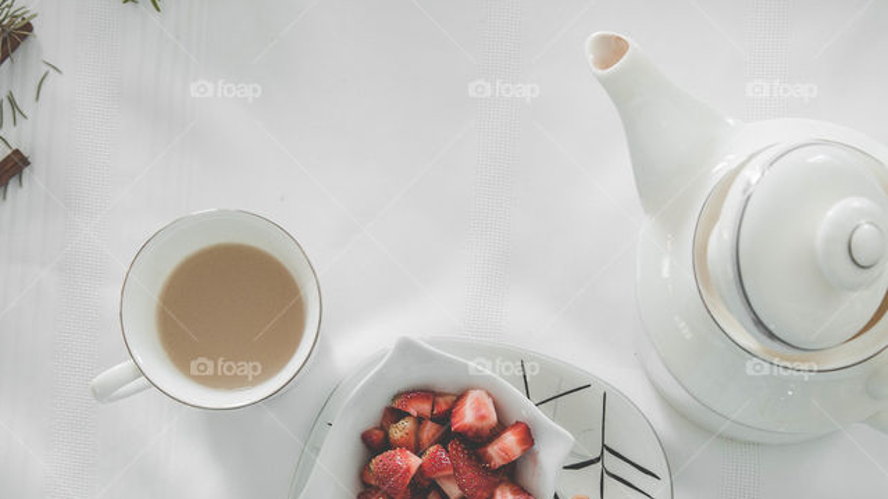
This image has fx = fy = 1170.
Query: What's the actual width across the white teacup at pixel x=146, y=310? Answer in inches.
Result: 3.7 in
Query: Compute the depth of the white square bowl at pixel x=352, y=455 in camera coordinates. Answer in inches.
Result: 21.6 in
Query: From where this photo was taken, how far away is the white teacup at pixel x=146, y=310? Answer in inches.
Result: 22.3 in
